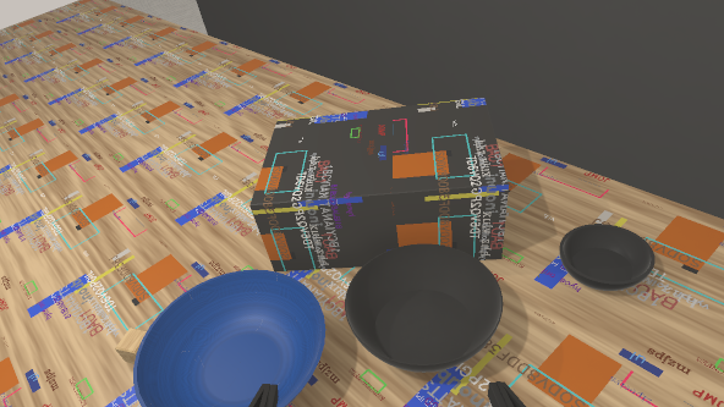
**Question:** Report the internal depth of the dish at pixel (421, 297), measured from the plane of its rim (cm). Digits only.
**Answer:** 3.9

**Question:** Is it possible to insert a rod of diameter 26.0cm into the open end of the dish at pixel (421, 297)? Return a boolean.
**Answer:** False

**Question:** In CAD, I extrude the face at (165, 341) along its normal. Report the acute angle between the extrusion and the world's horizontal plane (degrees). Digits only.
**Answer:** 37

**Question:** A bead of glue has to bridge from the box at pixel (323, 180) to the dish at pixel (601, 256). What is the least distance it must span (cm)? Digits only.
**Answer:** 4.7

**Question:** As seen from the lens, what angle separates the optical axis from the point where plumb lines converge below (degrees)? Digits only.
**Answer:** 51

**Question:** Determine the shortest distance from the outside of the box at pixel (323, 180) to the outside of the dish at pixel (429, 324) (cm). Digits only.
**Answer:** 1.4

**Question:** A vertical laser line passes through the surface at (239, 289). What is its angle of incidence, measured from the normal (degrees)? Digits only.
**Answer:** 54

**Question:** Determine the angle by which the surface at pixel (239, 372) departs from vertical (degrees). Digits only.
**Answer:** 90

